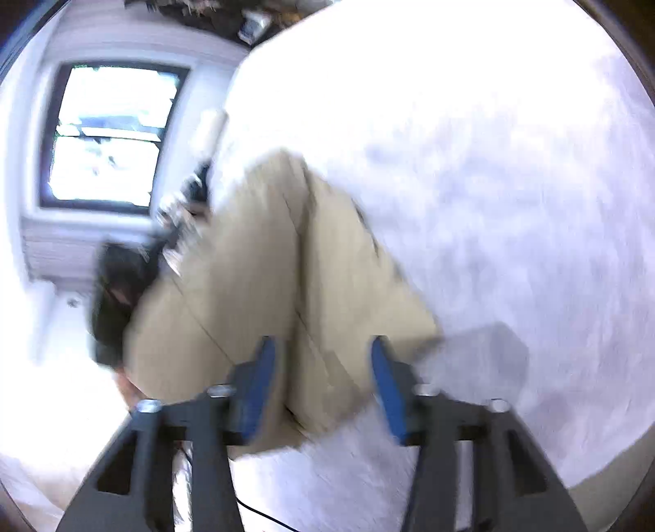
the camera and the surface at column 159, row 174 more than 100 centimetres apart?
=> yes
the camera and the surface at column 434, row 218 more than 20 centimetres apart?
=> no
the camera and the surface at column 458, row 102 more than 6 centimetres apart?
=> yes
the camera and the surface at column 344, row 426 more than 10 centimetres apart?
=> yes
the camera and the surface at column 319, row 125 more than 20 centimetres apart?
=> yes
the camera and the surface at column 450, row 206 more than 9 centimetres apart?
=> yes
